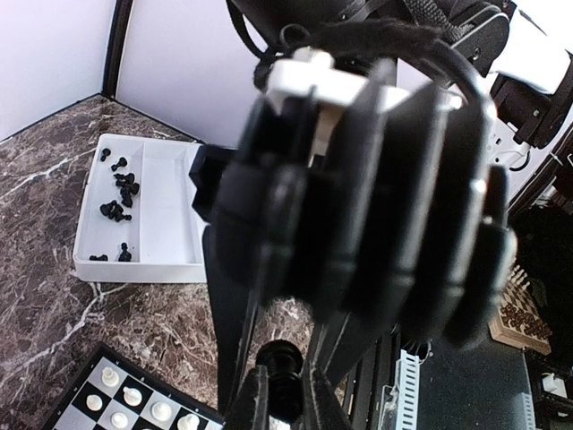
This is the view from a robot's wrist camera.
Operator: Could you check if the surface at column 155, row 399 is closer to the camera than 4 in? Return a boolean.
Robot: false
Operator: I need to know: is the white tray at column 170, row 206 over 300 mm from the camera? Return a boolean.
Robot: true
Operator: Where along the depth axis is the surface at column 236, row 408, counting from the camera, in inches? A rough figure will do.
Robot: 3
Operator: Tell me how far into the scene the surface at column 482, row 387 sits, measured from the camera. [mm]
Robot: 419
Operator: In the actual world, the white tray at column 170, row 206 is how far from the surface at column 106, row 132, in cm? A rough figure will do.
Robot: 25
